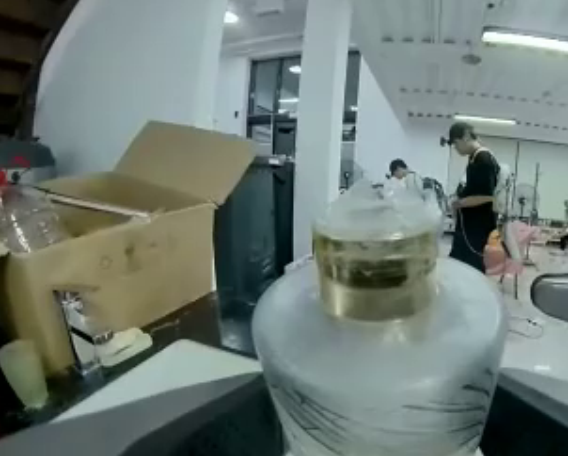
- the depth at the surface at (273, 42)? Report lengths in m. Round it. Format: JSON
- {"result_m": 6.65}
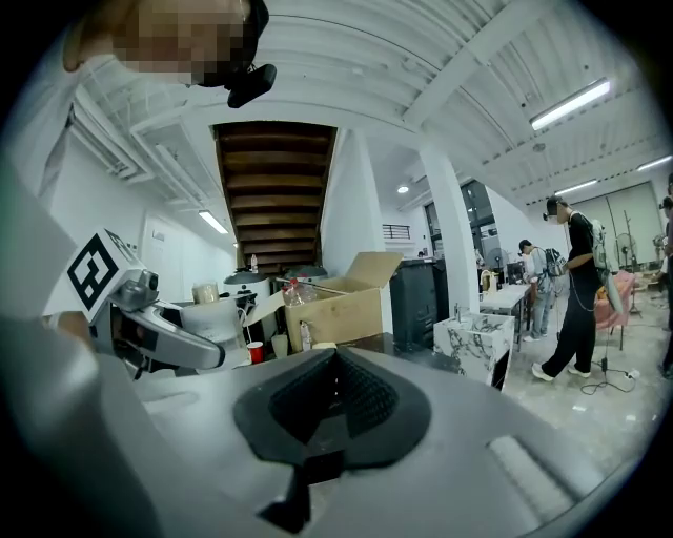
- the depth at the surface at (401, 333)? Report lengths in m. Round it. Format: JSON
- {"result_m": 1.33}
